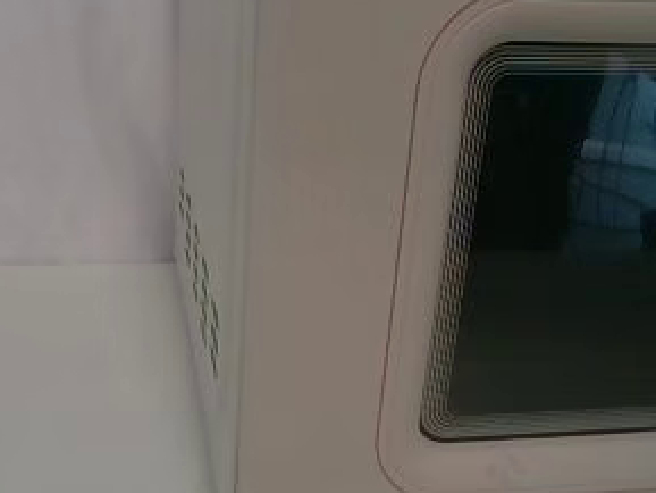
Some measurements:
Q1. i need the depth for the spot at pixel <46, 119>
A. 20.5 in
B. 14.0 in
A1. A

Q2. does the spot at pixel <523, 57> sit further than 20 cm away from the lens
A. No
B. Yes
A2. B

